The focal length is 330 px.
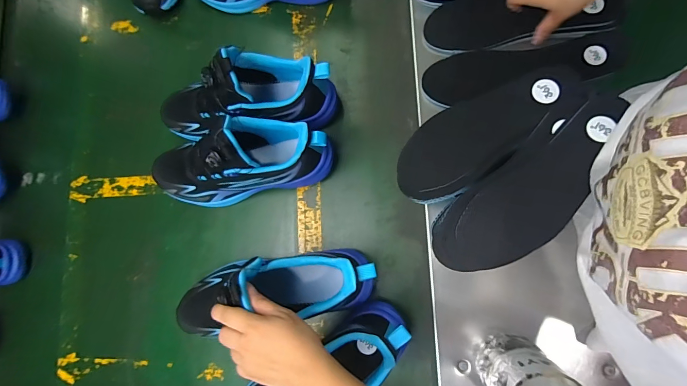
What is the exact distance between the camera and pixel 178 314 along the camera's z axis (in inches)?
18.25

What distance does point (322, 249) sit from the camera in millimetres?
501

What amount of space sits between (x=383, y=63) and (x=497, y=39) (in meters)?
0.166

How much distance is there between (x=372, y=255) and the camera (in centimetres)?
49.4

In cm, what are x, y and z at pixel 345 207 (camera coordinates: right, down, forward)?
(0.3, 2.2, 50.6)

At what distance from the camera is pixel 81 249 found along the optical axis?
1.940 feet

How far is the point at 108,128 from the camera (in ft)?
2.005

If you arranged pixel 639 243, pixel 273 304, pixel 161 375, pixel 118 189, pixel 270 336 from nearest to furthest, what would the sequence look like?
pixel 639 243 → pixel 270 336 → pixel 273 304 → pixel 161 375 → pixel 118 189

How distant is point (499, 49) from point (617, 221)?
33.5 centimetres

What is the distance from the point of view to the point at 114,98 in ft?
2.020

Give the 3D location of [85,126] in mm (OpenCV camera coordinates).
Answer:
(-491, -126, 629)

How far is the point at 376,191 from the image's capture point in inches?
19.91

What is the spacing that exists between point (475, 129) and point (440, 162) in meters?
0.053

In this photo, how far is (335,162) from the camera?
0.526m

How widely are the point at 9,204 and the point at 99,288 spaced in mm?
277

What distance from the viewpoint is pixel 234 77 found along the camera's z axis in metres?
0.400

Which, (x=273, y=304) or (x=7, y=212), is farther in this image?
(x=7, y=212)

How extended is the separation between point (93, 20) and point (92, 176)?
0.308 metres

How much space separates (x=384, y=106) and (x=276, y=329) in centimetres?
35.6

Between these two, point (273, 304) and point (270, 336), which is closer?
point (270, 336)

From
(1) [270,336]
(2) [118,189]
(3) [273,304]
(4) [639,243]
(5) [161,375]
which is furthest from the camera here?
(2) [118,189]

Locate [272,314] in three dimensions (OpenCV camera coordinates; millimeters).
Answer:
(-71, 122, 330)

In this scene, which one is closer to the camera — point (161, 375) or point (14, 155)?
point (161, 375)
